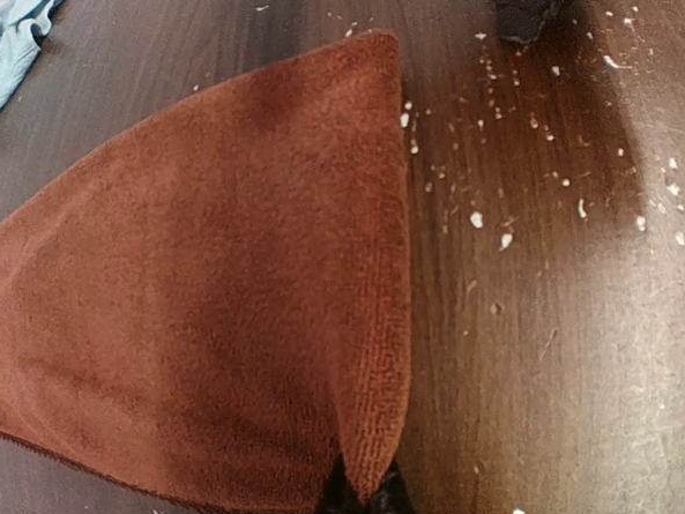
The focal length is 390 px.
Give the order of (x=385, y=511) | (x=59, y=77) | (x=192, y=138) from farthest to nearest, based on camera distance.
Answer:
(x=59, y=77) → (x=192, y=138) → (x=385, y=511)

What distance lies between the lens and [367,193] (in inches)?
4.11

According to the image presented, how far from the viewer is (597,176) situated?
93 millimetres

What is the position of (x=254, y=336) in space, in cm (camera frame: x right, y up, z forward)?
(-2.5, -2.3, 10.7)

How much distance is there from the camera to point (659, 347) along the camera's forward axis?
7.7 centimetres

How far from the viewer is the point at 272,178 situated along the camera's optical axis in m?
0.116

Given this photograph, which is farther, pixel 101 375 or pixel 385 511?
pixel 101 375

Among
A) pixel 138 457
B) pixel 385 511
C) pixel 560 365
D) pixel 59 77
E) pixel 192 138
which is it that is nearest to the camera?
pixel 385 511

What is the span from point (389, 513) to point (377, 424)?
0.023 m

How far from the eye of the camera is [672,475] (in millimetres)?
67

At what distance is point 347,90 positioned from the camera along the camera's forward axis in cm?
11.4

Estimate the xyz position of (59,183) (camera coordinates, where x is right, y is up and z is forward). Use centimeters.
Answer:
(-14.6, 3.9, 16.3)

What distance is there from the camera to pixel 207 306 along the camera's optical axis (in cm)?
11.5

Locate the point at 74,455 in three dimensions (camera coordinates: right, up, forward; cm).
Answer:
(-11.2, -8.0, 12.0)

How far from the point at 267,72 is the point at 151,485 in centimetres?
15.2

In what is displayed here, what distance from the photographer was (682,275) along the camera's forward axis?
0.257 ft

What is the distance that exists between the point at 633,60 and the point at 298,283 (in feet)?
0.434

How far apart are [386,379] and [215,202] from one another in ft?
0.255

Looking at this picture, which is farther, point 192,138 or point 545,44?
point 192,138

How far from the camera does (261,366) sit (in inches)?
4.12

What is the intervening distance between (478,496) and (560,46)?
0.142m

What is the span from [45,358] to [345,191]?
0.152 m

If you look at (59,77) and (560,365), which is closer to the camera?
(560,365)
